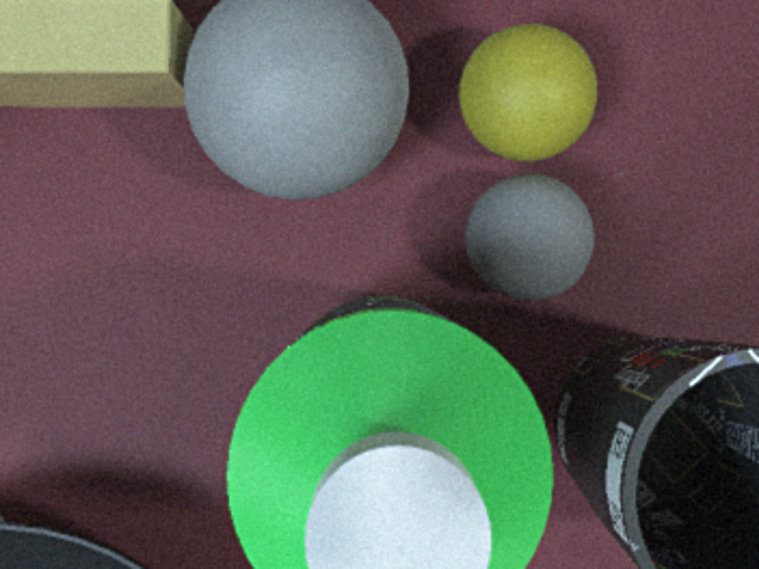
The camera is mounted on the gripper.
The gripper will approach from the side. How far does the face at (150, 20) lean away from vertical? 90 deg
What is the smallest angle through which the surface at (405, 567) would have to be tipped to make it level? 0 deg
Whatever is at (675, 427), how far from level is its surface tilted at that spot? 0 deg
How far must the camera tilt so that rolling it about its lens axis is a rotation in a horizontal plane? 1 deg
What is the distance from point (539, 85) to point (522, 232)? 43 mm
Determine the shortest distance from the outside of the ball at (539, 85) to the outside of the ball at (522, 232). 4 mm
